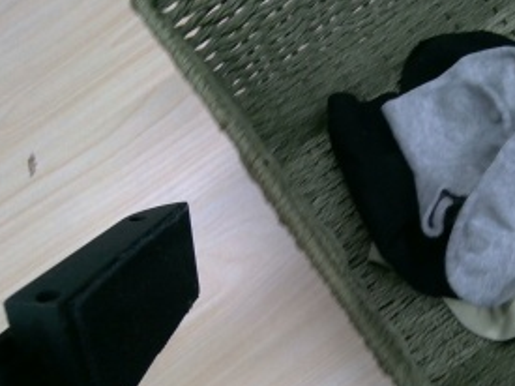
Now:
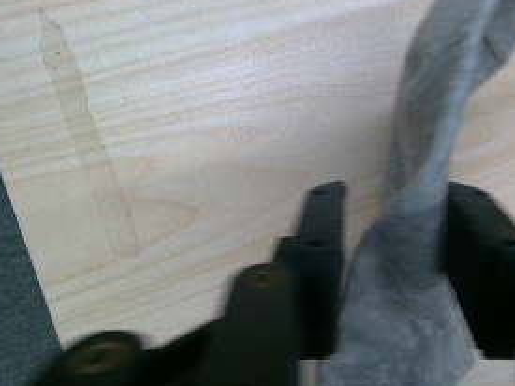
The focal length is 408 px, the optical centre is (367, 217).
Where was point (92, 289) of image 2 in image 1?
out of view
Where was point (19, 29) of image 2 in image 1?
out of view
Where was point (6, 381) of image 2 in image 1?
out of view
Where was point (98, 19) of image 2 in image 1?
out of view
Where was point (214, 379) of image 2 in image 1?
on the gripper
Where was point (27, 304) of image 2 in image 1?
out of view
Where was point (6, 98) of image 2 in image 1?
out of view
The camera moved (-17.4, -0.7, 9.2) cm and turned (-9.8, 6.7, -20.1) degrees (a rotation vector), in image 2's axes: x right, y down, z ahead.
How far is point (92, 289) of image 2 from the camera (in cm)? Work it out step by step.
In image 1: out of view, so can't triangulate
Depth by eye ≈ 14.5 cm
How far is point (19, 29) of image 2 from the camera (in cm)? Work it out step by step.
In image 1: out of view, so can't triangulate
Depth by eye ≈ 14.0 cm
